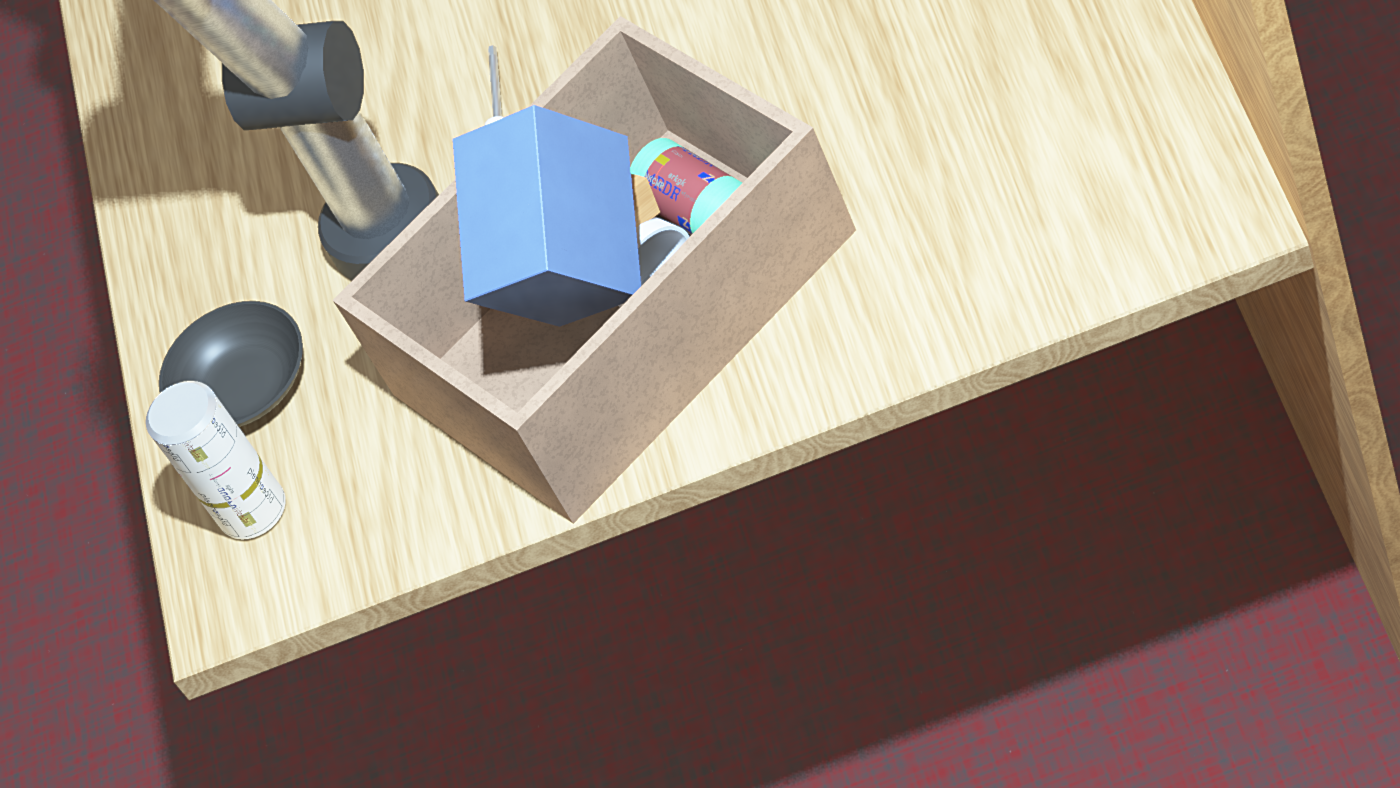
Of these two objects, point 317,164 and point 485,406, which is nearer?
point 485,406

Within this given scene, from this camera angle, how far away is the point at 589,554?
3.168 metres

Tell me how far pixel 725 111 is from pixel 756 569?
0.799 meters

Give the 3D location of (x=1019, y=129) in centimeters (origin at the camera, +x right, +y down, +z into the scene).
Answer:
(23.2, -19.2, 242.1)

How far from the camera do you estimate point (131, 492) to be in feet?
11.085

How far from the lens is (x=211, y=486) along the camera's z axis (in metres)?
2.355

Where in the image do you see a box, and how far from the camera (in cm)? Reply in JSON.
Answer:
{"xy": [546, 217], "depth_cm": 225.8}

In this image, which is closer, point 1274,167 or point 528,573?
point 1274,167

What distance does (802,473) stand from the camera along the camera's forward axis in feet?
10.329

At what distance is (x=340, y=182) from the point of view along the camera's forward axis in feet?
8.021

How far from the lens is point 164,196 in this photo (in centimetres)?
263.7

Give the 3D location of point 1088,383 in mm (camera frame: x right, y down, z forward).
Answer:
(362, -10, 3111)

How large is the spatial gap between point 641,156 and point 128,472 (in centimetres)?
112.5

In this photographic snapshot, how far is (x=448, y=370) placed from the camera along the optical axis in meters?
2.291

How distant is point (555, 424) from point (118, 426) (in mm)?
1266

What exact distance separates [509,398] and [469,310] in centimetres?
8.1

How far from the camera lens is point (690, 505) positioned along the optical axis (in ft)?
7.709

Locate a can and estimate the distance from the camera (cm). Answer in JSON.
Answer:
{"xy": [215, 459], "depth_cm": 233.5}

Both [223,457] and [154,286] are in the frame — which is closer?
[223,457]
